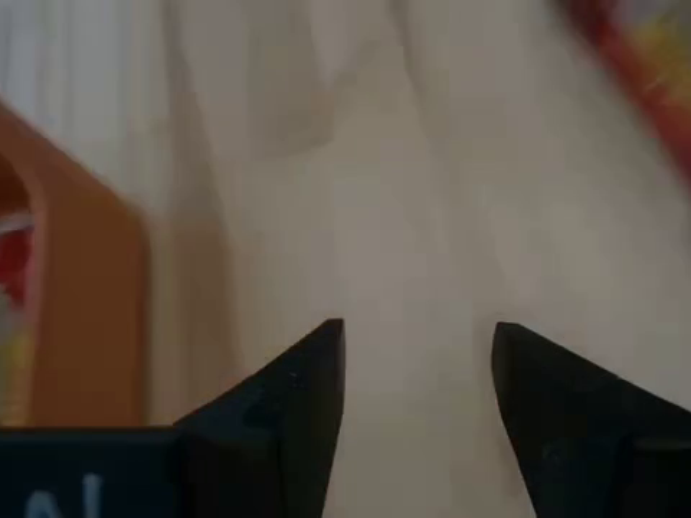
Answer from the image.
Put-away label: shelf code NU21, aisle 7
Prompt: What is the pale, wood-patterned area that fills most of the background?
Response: It is a flat wood-look surface, such as a tabletop or floor.

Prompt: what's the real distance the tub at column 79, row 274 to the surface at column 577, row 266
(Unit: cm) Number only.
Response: 20.1

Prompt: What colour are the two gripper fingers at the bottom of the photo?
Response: Black

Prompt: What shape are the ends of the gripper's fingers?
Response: They taper to narrow, angled tips.

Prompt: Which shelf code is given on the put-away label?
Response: NU21

